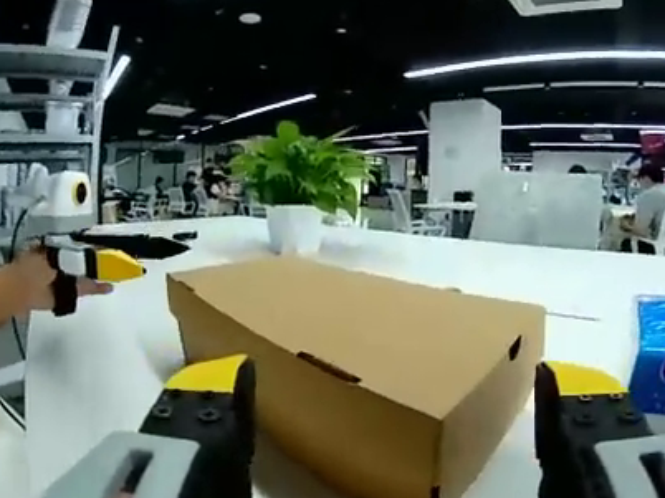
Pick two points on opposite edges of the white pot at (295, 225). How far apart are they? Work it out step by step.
True size ≈ 13.8 cm
Edges: (268, 229), (321, 229)
Size in the image = 321 − 268 = 53 px
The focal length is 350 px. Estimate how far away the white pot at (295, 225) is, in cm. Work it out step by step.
Depth = focal length × true size / size in the image = 350 × 13.8 / 53 = 91.1 cm
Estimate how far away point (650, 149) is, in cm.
258.9
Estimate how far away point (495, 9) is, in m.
2.765
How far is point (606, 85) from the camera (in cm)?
412.1
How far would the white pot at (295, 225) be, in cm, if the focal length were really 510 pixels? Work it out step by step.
Depth = focal length × true size / size in the image = 510 × 13.8 / 53 = 132.8 cm
